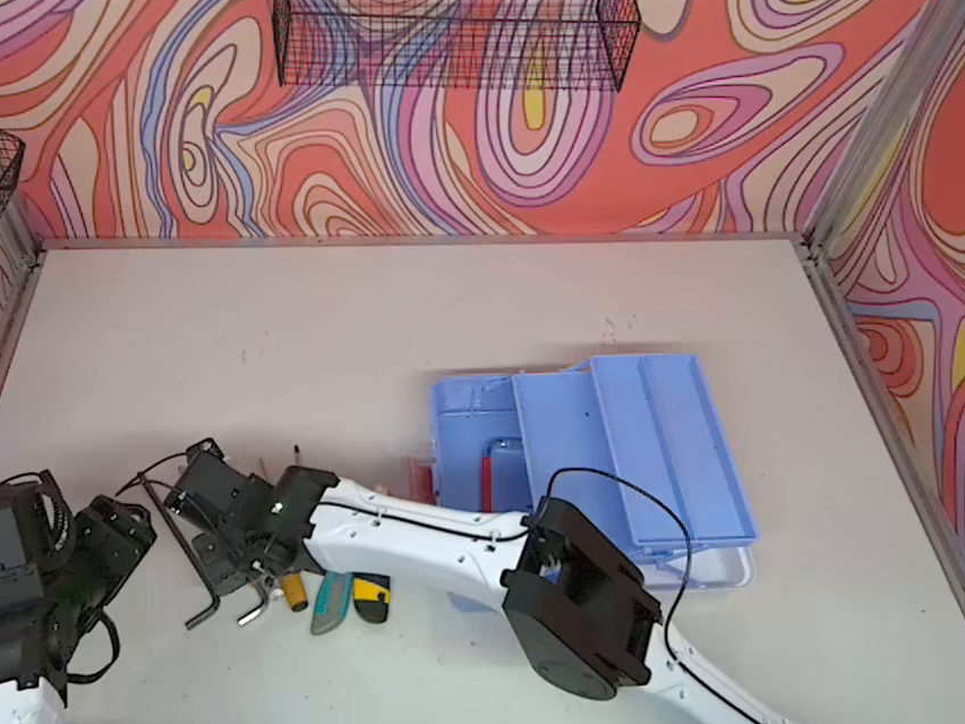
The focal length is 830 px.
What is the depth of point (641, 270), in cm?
125.4
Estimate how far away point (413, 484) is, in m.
0.908
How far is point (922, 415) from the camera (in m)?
1.047
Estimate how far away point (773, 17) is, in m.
1.026
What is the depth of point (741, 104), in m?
1.122
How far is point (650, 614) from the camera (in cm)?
61.4
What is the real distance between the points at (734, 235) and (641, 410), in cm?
51.3
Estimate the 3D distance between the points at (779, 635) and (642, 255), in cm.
58.3
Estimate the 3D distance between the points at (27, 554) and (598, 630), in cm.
41.3
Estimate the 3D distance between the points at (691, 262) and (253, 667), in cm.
86.6
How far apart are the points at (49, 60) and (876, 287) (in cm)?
114.9
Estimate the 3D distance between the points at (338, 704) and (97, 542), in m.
0.297
